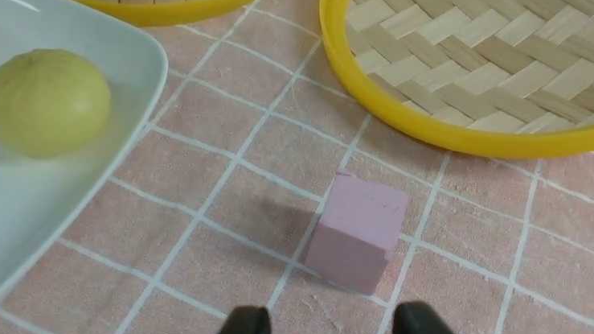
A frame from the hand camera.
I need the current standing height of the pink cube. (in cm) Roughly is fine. It stands 3 cm high.
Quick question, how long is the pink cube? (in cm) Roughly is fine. Approximately 5 cm.
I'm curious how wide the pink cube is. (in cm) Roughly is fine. I'd estimate 3 cm.
